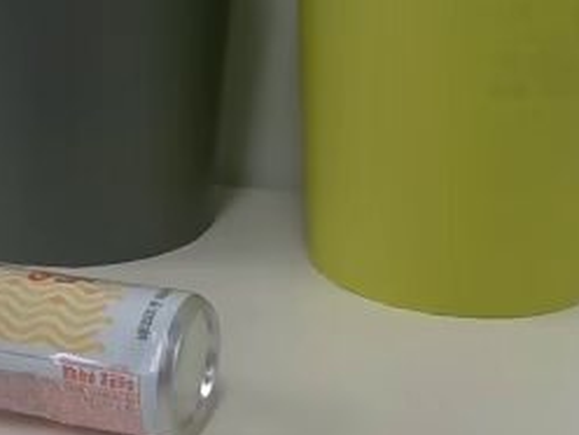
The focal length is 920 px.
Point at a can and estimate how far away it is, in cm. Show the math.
Position in the image: (57, 347)
Endpoints: (10, 411), (35, 270)
Apparent size = √((35 - 10)² + (411 - 270)²) = 143 px
Real size ≈ 5.0 cm
Distance = focal length × real size / apparent size = 920 × 5.0 / 143 = 32.2 cm
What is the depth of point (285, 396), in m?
0.362
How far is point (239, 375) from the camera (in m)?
0.377
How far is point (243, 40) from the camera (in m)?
0.568
